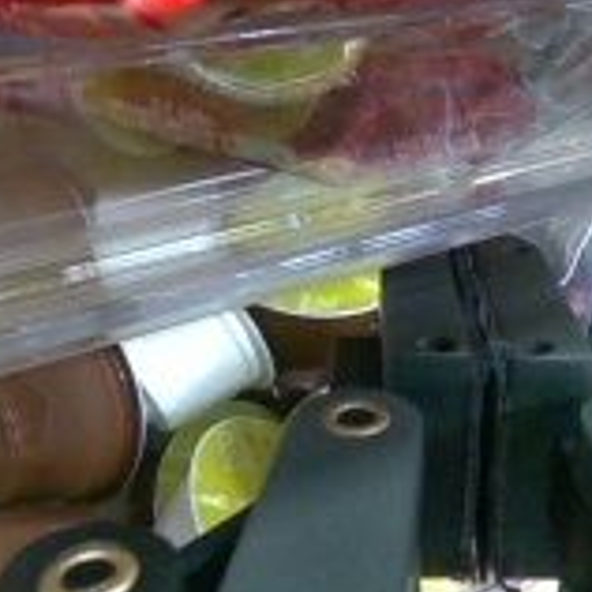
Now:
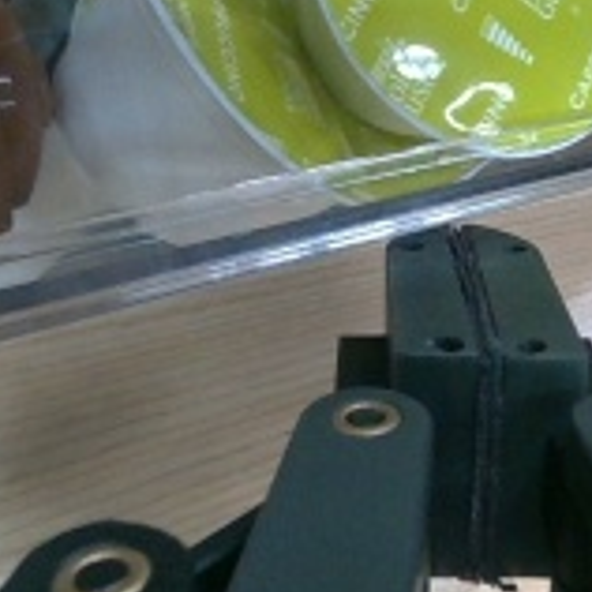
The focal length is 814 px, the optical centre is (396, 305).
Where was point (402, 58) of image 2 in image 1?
hidden
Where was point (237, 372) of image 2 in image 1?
out of view
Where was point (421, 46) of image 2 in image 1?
hidden
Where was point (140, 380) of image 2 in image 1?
out of view
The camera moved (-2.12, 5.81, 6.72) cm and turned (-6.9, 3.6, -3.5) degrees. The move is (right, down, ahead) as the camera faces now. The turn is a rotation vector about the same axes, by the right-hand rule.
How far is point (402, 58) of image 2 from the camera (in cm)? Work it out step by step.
Match in image 1: hidden, so can't triangulate
Depth by eye ≈ 9.8 cm
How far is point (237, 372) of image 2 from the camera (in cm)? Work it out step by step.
Match in image 1: out of view, so can't triangulate
Depth by eye ≈ 16.4 cm
